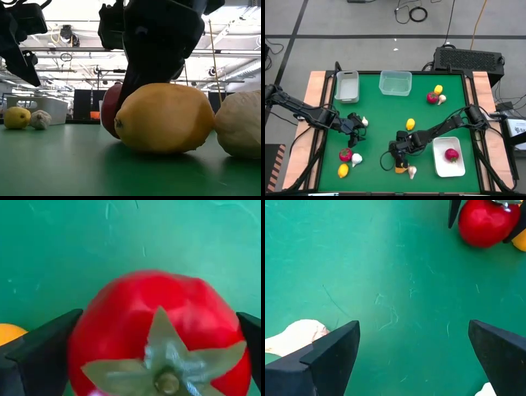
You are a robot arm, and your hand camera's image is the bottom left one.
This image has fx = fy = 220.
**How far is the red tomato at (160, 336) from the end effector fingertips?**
approx. 1.7 in

